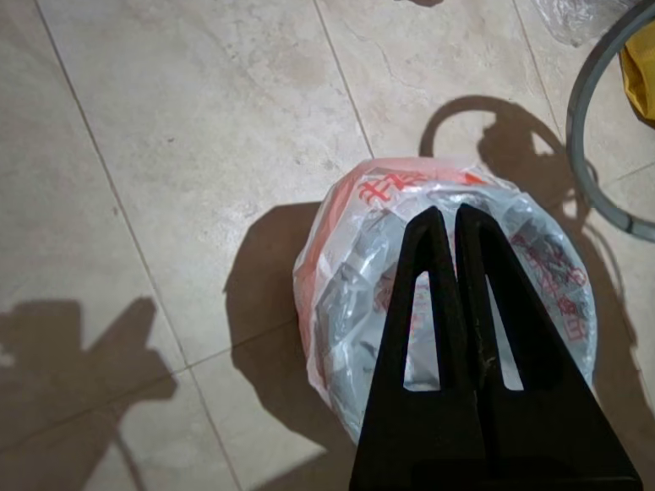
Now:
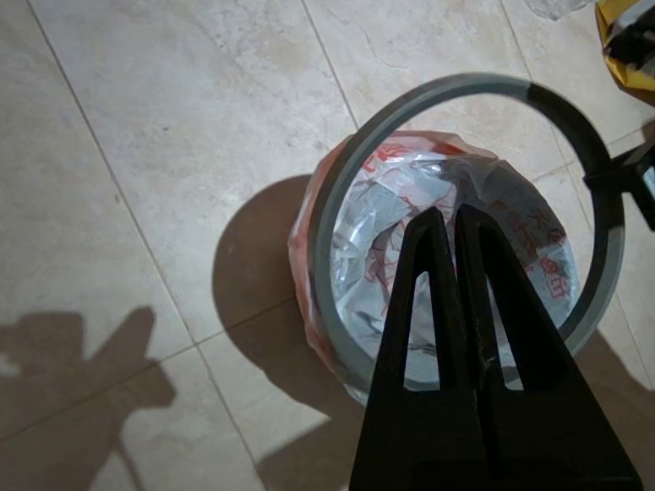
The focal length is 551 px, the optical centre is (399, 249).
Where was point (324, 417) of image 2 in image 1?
[319, 449]
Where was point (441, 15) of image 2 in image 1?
[461, 36]
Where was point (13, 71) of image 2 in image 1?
[15, 72]
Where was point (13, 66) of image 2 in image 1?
[15, 67]
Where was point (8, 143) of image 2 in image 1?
[5, 147]
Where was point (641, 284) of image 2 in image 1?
[652, 322]
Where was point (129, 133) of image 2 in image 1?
[132, 143]
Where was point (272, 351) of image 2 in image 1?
[268, 378]
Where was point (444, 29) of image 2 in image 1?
[463, 50]
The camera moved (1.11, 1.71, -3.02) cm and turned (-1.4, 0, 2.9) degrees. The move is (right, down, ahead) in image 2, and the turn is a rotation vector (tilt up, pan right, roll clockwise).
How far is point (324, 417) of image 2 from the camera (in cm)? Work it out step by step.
Same point in image 1: (319, 449)
Lens distortion: small
Corrected for the turn = (319, 449) rotated by (1.4, 0, -2.9) degrees = (329, 438)
Disparity in y = 438 - 417 = 21 px
Pixels from centre = 438 - 249 = 189 px
Depth = (focal length * move down - pixels from centre * move ahead) / disparity = (551 * 1.71 - 189 * (-3.02)) / 21 = (942.21 - (-570.78)) / 21 = 1512.99 / 21 = 72.0 cm
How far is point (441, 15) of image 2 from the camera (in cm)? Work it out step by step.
Same point in image 1: (461, 36)
Lens distortion: small
Corrected for the turn = (461, 36) rotated by (1.4, 0, -2.9) degrees = (450, 17)
Disparity in x = 450 - 441 = 9 px, too small to triangulate
Depth by eye ≈ 81.1 cm
